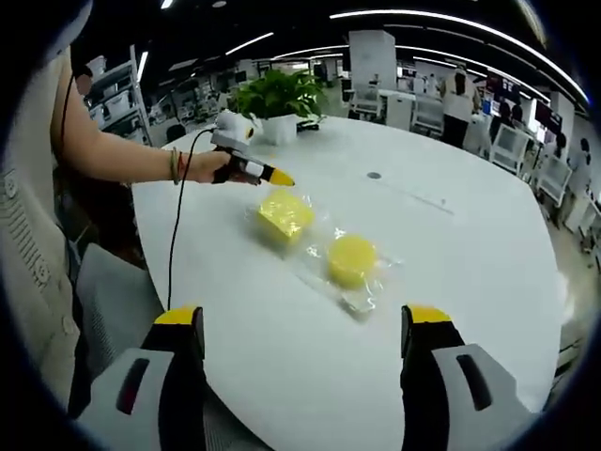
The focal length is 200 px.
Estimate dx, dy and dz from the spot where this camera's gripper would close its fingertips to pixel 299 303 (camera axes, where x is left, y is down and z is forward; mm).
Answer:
(15, 70, 158)

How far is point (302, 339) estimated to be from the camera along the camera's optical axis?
242mm

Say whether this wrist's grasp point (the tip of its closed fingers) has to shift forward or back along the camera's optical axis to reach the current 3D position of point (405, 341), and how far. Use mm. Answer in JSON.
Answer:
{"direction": "back", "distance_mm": 52}

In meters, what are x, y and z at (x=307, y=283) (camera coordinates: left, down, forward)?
(-0.009, 0.099, 0.312)

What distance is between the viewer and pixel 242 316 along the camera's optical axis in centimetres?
27.6

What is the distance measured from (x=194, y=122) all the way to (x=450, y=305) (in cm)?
657.5

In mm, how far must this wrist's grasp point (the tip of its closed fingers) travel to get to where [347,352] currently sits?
159

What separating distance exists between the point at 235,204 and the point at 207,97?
612.7cm

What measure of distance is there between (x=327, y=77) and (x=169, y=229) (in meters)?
5.755

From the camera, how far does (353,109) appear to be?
9.742 feet

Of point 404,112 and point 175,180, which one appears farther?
point 404,112

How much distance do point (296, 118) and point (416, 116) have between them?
2537 millimetres

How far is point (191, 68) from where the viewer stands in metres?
3.735

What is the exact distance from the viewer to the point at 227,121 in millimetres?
320

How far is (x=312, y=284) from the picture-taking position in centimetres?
31.1

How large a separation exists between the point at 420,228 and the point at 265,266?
32.5 centimetres

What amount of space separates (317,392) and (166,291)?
12.88 inches

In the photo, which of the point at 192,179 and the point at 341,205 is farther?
the point at 341,205

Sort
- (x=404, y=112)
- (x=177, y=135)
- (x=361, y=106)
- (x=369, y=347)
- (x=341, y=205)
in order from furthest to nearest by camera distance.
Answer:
(x=361, y=106) > (x=404, y=112) > (x=177, y=135) > (x=341, y=205) > (x=369, y=347)

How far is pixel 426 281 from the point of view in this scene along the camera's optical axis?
0.915 feet

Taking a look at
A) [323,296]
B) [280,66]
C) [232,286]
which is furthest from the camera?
[280,66]

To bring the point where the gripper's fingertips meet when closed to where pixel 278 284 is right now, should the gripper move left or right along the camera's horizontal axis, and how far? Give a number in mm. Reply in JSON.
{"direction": "left", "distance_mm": 50}

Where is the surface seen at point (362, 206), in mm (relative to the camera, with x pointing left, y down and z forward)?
(-141, -37, 442)

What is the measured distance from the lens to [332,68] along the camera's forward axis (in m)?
4.148

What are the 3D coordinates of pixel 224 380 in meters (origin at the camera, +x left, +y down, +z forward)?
(0.107, 0.220, 0.196)

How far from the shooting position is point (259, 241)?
0.393 m

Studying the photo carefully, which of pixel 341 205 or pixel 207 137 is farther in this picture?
pixel 207 137
